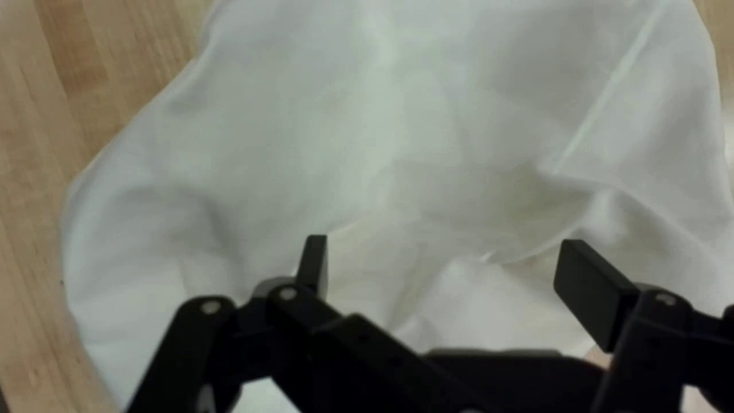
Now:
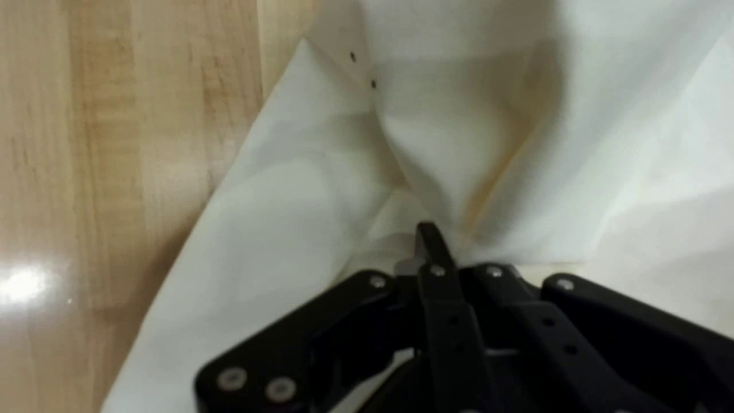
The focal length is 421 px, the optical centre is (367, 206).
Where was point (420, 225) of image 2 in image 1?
moved
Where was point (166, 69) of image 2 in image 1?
out of view
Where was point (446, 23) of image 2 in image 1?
out of view
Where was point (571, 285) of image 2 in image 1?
on the gripper
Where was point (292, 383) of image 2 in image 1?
on the gripper
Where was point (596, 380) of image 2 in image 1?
on the gripper
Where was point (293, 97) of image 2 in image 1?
out of view
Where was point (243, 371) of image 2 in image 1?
on the gripper
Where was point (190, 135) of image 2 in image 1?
out of view
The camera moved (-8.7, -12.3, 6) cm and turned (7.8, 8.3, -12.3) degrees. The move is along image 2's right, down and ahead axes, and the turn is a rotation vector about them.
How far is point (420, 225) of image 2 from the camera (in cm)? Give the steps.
Same point in image 1: it moved, so can't triangulate
Depth ~ 16.5 cm
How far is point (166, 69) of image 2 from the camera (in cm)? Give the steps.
Same point in image 1: out of view, so can't triangulate
Depth ~ 19.1 cm
